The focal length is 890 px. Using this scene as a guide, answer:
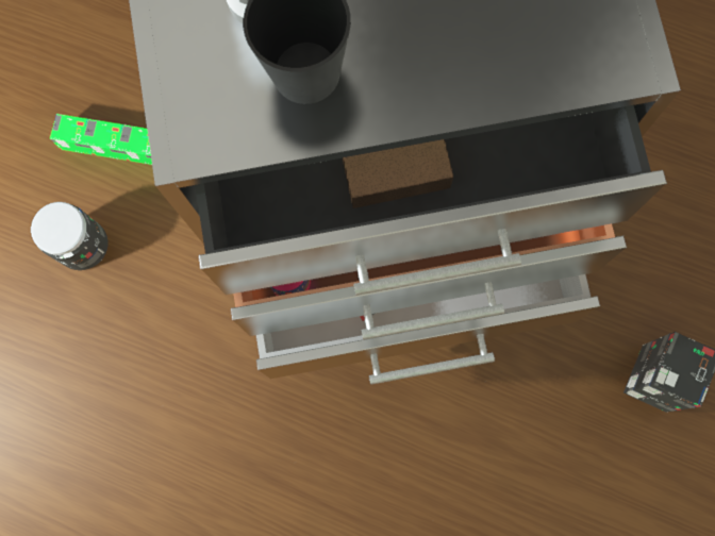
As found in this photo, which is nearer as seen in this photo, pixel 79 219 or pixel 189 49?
pixel 189 49

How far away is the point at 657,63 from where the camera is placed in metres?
0.75

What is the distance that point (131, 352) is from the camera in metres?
1.31

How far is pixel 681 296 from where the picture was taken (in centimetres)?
131.1

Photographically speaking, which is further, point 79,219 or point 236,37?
point 79,219

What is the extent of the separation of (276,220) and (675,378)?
58.8cm

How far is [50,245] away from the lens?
4.057 ft

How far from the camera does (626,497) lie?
4.112 feet

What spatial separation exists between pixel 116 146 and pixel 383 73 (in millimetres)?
688

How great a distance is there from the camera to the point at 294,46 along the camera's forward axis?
2.499 feet

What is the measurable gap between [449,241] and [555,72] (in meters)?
0.18

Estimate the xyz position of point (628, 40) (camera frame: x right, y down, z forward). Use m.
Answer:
(0.233, -0.195, 0.760)

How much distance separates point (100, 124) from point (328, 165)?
58.2 cm

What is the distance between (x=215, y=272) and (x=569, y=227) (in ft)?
1.12

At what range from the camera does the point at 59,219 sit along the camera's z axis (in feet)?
4.08

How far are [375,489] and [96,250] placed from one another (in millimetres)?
534

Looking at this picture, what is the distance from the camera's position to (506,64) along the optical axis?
0.76 m

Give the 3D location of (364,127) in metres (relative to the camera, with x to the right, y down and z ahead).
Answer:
(0.006, -0.119, 0.749)

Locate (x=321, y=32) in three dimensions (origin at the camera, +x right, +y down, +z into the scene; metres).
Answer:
(-0.030, -0.197, 0.741)

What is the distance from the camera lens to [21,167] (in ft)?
4.52
